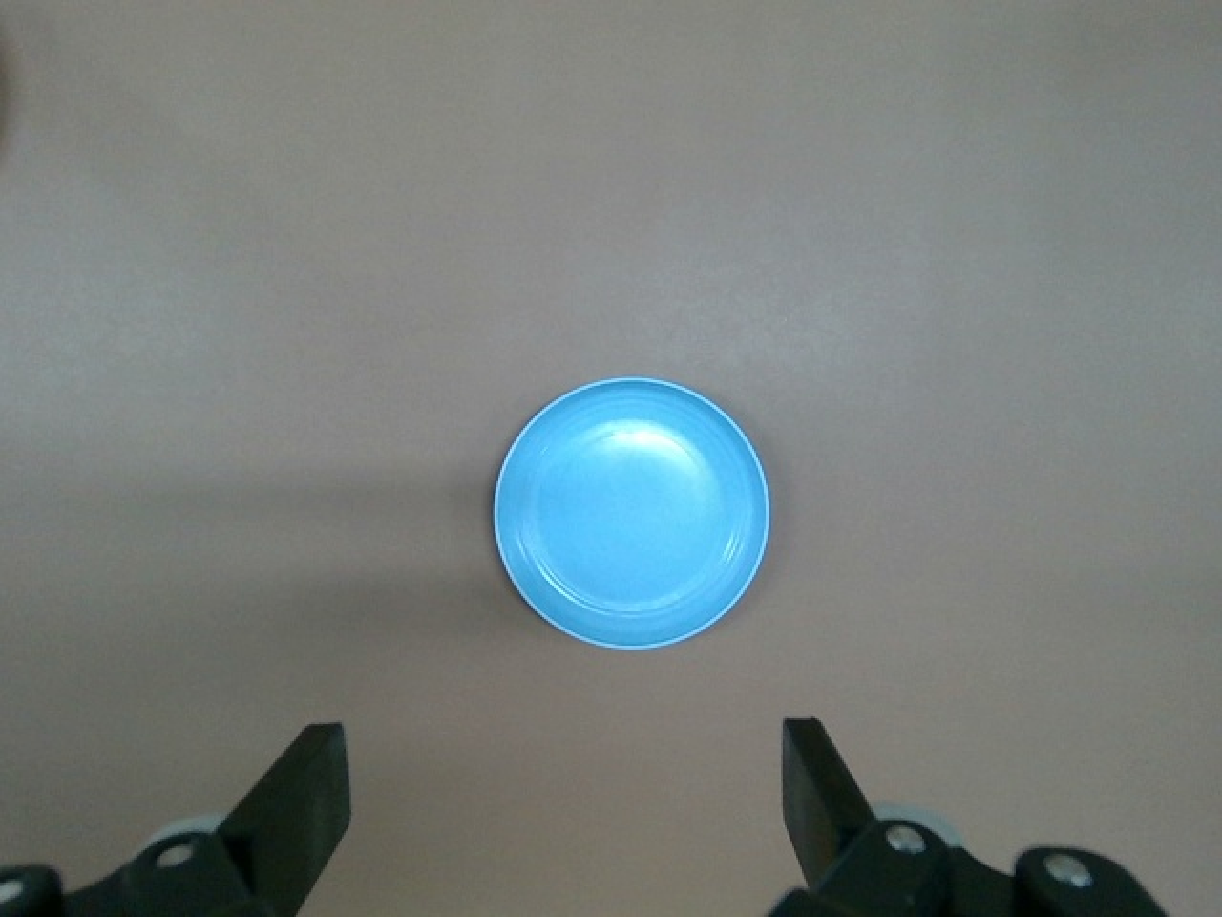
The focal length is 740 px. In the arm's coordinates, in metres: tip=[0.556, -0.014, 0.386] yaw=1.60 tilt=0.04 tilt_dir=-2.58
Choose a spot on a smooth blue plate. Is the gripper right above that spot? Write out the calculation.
Smooth blue plate: at (634, 514)
Where the gripper would land: (606, 500)
Offset right in the image ≈ 0.021 m
Offset up in the image ≈ -0.011 m
Image right, in the arm's axes = (cos(yaw), sin(yaw)) = (cos(1.60), sin(1.60)) = (-0.029, 1.000)
Image up, in the arm's axes = (-sin(yaw), cos(yaw)) = (-1.000, -0.029)
Move = offset right * image right + offset up * image up = 0.021 * (-0.029, 1.000) + (-0.011) * (-1.000, -0.029) = (0.010, 0.021) m
Goal = tip + move = (0.556, -0.014) + (0.010, 0.021) = (0.566, 0.007) m
Distance to move = sqrt(0.010^2 + 0.021^2) = 0.023 m
Lined up (within 0.02 m)? 0.023 >= 0.02, so no
